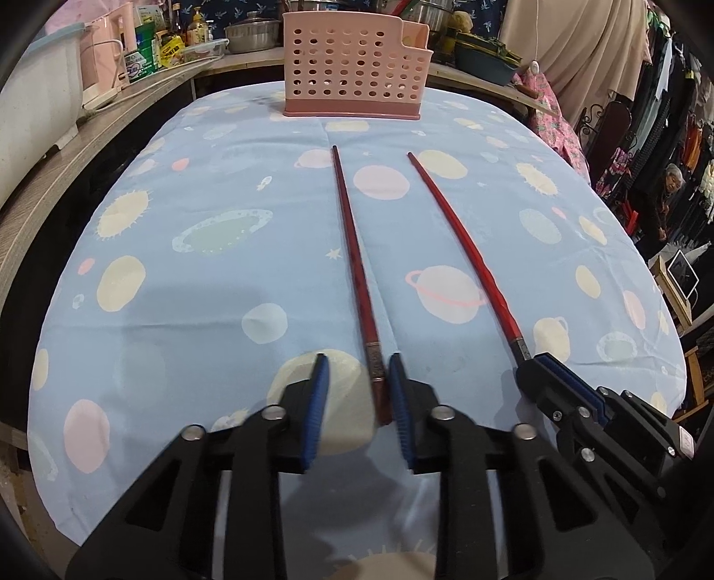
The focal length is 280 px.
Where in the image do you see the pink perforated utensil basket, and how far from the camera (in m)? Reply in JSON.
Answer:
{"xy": [354, 67], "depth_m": 0.250}

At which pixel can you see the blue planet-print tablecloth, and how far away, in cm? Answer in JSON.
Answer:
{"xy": [214, 277], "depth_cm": 15.0}

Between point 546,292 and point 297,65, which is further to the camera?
point 297,65

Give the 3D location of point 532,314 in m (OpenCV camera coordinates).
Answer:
(0.117, 0.017, 0.157)

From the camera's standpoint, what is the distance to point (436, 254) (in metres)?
0.176

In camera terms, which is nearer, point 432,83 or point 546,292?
point 546,292

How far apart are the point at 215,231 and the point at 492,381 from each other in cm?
19.9

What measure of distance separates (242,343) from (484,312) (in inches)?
5.48

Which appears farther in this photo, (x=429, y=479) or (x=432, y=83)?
(x=432, y=83)

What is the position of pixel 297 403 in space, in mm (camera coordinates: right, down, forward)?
(-21, 39, 86)

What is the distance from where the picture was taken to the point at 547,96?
0.698 metres

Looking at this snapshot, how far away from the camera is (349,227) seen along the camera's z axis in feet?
0.589

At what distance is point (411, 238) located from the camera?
0.182m

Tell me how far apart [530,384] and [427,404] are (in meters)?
0.075

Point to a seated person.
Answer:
(670, 183)

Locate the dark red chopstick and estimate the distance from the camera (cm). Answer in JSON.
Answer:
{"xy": [352, 249], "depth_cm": 17.0}

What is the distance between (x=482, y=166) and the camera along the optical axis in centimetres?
26.0

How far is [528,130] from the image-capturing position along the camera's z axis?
414mm

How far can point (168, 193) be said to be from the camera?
0.634ft

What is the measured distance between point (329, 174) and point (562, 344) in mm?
223

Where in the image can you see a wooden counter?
(58,178)

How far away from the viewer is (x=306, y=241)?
0.172 m
